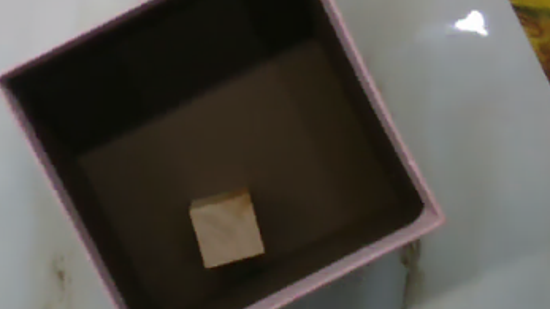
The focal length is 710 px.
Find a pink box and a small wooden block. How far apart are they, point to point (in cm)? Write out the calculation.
Pink box: at (208, 99), depth ≈ 37.1 cm
Small wooden block: at (222, 214), depth ≈ 34.4 cm
Difference in the image plane ≈ 5.8 cm
Depth difference = 37.1 − 34.4 = 2.7 cm
Distance = √(difference in the image plane² + depth difference²) = √(5.8² + 2.7²) = 6.4 cm
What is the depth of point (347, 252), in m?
0.323
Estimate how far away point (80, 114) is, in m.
0.370
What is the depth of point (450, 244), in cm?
37.9
